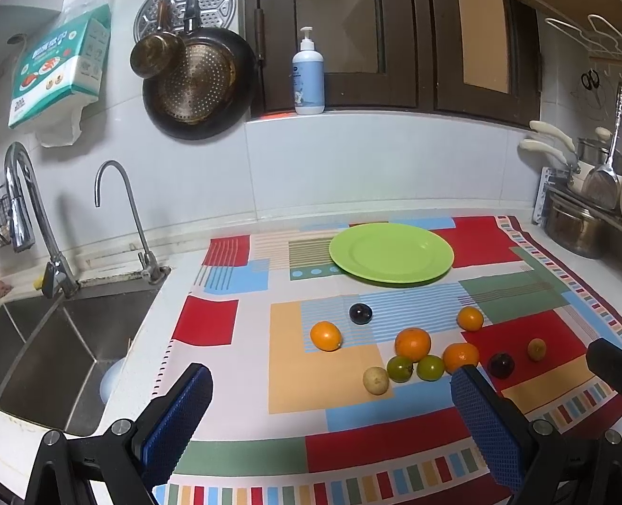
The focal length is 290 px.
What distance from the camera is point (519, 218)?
619 millimetres

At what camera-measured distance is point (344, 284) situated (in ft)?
1.446

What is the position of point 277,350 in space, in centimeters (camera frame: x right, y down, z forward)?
(-4.1, 11.5, 32.9)

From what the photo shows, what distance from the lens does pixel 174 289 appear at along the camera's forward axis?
1.531 ft

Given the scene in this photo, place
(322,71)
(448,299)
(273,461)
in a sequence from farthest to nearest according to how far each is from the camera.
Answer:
(322,71) > (448,299) > (273,461)

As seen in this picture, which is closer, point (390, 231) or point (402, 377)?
point (402, 377)

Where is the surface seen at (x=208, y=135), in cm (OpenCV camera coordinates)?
(-19.5, -22.6, 50.0)

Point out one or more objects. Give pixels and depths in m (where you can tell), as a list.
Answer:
- empty green plate (391, 252): 0.505 m
- steel sink (28, 341)

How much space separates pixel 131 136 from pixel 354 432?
0.637 m

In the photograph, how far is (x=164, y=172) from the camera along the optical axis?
0.534m

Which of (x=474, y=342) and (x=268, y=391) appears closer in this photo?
(x=268, y=391)

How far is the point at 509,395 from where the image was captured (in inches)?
8.93

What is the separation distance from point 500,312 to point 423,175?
1.137ft

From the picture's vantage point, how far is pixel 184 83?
1.374ft

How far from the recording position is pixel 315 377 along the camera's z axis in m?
0.289

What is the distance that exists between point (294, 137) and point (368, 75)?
0.221m

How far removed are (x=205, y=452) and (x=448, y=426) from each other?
0.231 metres

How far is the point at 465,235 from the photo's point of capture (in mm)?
556
